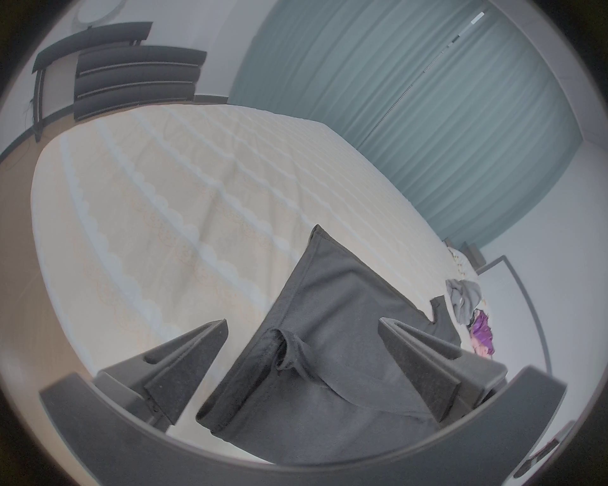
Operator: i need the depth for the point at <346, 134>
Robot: ~1316 mm
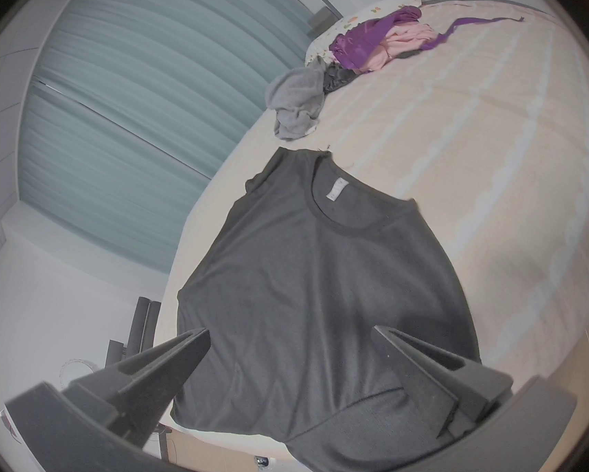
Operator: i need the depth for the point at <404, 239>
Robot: ~140 mm
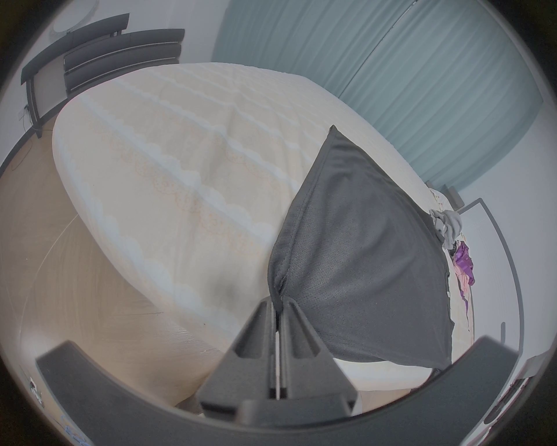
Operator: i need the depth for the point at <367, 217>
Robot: ~203 mm
